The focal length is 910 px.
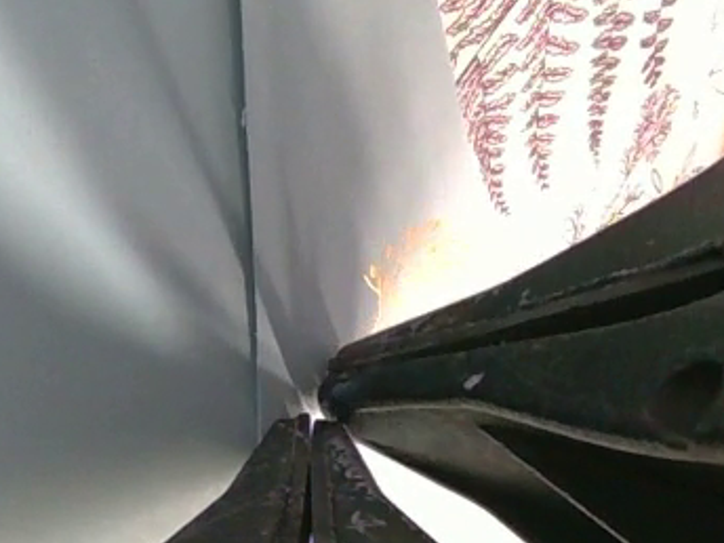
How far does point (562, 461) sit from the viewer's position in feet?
0.37

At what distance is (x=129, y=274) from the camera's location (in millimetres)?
115

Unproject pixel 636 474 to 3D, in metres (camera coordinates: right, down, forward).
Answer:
(0.033, 0.024, 0.109)

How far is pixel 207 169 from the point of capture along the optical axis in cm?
11.8

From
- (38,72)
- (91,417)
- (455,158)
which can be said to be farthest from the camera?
(455,158)

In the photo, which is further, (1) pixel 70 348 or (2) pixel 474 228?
(2) pixel 474 228

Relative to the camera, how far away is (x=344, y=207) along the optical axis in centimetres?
13.9

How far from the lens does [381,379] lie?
0.425 ft

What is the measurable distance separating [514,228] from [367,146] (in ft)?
0.17

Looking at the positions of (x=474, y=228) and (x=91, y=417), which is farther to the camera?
(x=474, y=228)

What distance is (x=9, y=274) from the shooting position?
10.3cm

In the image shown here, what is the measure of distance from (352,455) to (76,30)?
2.45 inches

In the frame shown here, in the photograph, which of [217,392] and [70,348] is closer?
[70,348]

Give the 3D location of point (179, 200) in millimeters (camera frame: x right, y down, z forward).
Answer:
(-24, -9, 117)

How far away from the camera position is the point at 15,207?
0.330ft

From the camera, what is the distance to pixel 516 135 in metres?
0.17

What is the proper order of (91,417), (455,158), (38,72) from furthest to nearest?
(455,158) → (91,417) → (38,72)

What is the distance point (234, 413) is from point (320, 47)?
0.06 metres

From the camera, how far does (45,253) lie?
0.346ft

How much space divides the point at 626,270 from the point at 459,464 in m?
0.05

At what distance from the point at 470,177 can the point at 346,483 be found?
0.232 ft

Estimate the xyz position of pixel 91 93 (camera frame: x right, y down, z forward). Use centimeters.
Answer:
(-3.1, -2.0, 10.2)

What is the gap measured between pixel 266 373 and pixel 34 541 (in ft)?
0.14
